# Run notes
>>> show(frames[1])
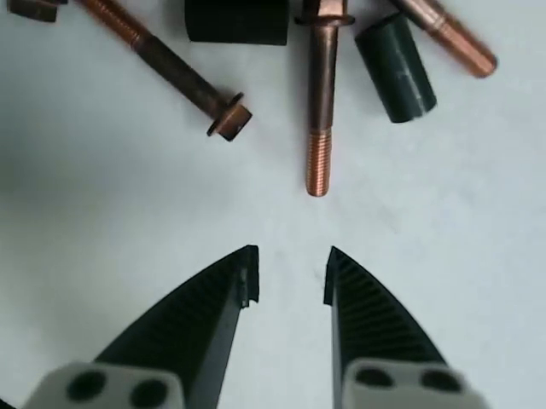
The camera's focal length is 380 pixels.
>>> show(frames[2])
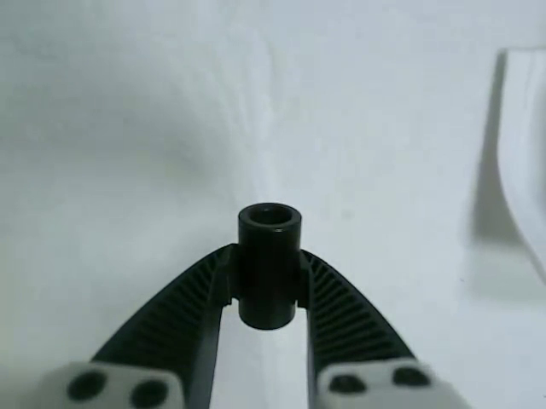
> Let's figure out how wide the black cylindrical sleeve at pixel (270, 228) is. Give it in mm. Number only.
20
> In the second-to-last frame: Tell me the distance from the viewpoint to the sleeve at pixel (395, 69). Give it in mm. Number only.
136
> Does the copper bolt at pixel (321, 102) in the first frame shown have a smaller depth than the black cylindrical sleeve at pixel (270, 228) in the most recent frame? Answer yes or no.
No
